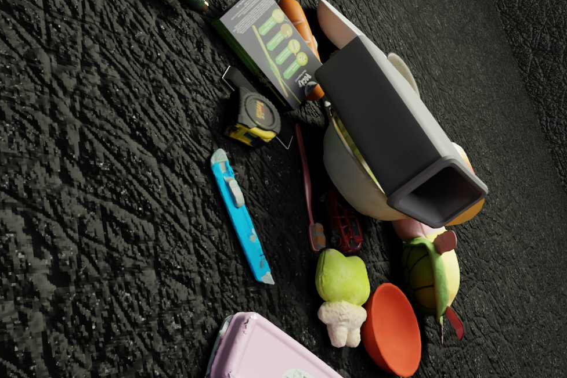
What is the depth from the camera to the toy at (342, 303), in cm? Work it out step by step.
Edges: (337, 250), (337, 347)
Physical size across the view ≈ 11.8 cm
Size in pixels = 347 - 250 = 97 px
Focal length ≈ 530 px
Depth = focal length × physical size / size in pixels = 530 × 11.8 / 97 = 64.5 cm
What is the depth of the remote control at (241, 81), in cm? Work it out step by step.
Edges: (225, 70), (292, 141)
Physical size across the view ≈ 12.3 cm
Size in pixels = √((292 - 225)² + (141 - 70)²) = 98 px
Depth = focal length × physical size / size in pixels = 530 × 12.3 / 98 = 66.5 cm
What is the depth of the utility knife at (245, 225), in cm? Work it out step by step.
Edges: (214, 151), (267, 284)
Physical size across the view ≈ 15.2 cm
Size in pixels = √((267 - 214)² + (284 - 151)²) = 143 px
Depth = focal length × physical size / size in pixels = 530 × 15.2 / 143 = 56.3 cm
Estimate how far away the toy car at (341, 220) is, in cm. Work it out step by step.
Edges: (334, 189), (351, 253)
Physical size across the view ≈ 9.0 cm
Size in pixels = √((351 - 334)² + (253 - 189)²) = 66 px
Depth = focal length × physical size / size in pixels = 530 × 9.0 / 66 = 72.3 cm
